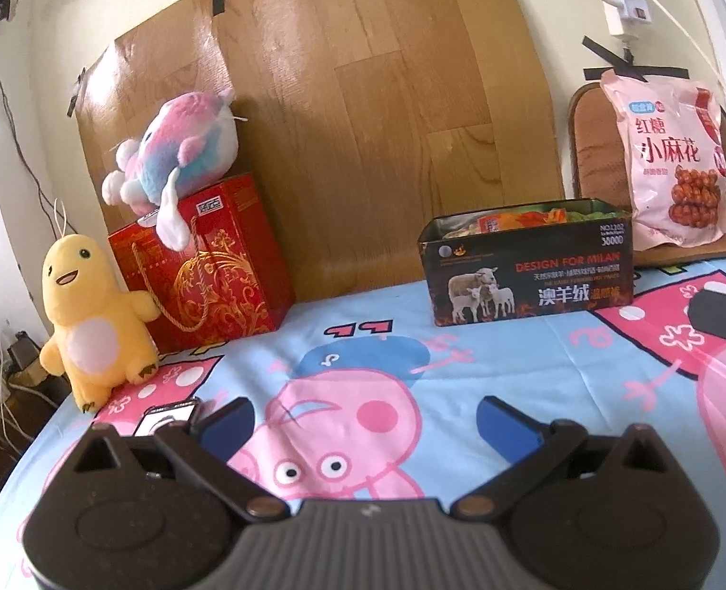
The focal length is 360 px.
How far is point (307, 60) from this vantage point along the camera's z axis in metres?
0.40

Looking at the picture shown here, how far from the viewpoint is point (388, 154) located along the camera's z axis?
442 mm

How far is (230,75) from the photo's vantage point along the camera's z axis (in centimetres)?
41.5

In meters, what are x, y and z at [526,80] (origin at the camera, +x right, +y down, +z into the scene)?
(0.208, -0.282, 0.362)

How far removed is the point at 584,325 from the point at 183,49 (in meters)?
0.63

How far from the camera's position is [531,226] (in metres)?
0.28

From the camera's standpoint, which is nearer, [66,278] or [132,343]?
[66,278]

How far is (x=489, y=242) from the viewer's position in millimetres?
290

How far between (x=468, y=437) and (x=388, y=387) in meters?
0.09

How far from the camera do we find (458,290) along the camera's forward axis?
316 mm

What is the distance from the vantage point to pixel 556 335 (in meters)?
0.27

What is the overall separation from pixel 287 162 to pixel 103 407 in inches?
16.54

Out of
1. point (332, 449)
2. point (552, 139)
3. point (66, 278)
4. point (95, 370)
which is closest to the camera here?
point (332, 449)

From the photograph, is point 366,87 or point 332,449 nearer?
point 332,449

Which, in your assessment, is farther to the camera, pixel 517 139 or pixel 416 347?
pixel 517 139

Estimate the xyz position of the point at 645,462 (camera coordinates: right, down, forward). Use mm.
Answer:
(75, 43, 63)

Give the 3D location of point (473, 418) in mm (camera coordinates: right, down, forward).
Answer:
(72, 80, 213)

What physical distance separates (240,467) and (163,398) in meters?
0.18

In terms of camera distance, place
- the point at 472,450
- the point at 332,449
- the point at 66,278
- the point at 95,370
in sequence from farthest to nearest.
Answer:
the point at 95,370 → the point at 66,278 → the point at 332,449 → the point at 472,450

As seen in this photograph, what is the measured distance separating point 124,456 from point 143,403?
0.35 meters

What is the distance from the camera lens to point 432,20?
1.137ft

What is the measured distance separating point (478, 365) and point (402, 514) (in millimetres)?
224

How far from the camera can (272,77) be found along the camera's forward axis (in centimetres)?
41.1
